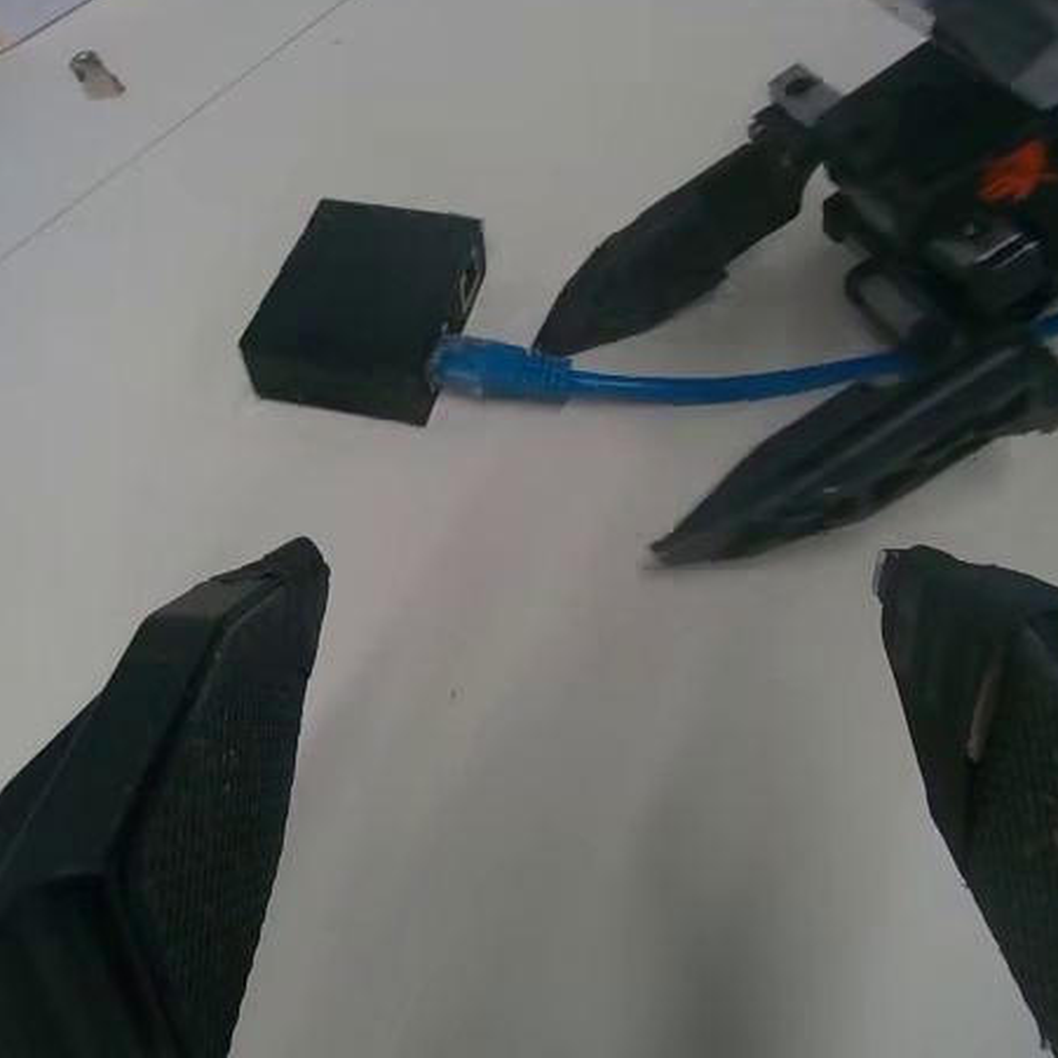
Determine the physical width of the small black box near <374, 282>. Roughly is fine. 0.05m
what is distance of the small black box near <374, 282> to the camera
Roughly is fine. 0.22m
